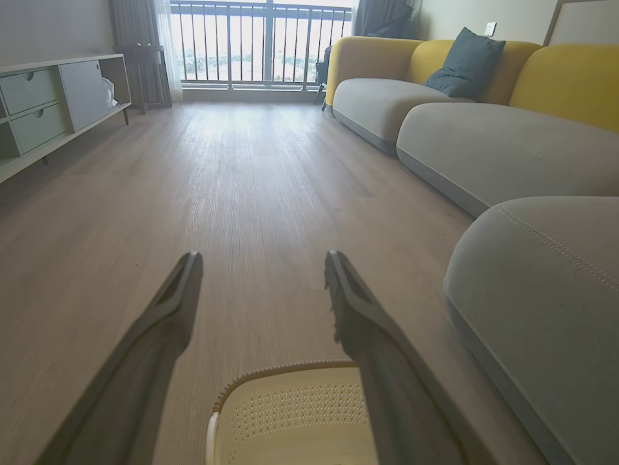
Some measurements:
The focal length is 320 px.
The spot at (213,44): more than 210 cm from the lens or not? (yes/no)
Yes
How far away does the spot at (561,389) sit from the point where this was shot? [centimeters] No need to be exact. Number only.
48
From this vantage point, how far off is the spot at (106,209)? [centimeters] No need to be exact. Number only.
117
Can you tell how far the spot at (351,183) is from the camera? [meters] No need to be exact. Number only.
1.57
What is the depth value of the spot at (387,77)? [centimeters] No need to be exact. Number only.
275
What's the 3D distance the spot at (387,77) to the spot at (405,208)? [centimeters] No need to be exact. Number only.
185
